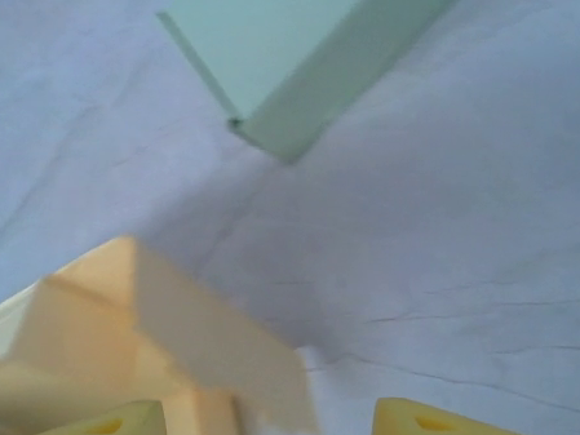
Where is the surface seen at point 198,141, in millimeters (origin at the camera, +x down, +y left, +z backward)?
(-44, 53, -292)

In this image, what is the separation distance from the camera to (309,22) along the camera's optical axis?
8.53 inches

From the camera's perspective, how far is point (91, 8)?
38.8cm

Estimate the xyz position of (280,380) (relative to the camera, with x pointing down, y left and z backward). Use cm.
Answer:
(6.5, 0.4, -20.0)

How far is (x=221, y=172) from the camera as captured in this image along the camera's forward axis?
277 millimetres

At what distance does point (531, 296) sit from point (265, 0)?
167mm

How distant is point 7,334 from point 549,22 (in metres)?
0.233

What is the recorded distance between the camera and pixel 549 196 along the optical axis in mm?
192

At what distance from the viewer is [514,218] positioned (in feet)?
0.642

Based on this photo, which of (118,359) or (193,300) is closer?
(193,300)

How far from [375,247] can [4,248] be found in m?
0.297

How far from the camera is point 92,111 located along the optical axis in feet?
1.164

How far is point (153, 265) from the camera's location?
166mm

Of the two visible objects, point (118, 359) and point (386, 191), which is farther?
point (386, 191)

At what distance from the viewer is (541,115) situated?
0.200m

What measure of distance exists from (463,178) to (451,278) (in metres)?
0.041

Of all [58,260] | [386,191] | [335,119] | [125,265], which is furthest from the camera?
[58,260]

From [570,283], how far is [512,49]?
9.6 centimetres

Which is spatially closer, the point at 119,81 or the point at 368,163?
the point at 368,163

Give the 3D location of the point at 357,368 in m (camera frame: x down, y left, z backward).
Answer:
(0.063, -0.028, -0.212)

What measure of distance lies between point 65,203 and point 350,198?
8.52 inches

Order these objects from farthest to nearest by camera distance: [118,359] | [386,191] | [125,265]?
[386,191] → [118,359] → [125,265]

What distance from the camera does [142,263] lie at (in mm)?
161
